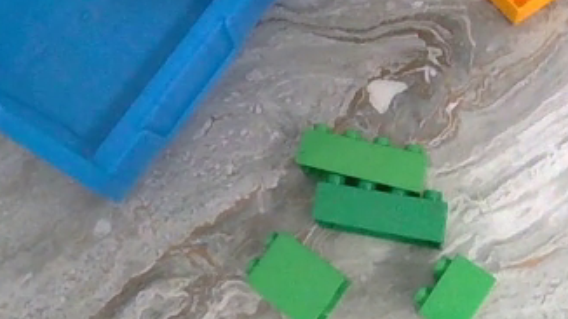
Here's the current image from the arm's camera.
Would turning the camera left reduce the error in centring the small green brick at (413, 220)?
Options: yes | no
no
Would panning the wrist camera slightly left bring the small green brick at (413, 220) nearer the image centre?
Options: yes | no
no
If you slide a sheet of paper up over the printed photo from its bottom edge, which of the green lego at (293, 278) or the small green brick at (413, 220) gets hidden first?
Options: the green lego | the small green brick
the green lego
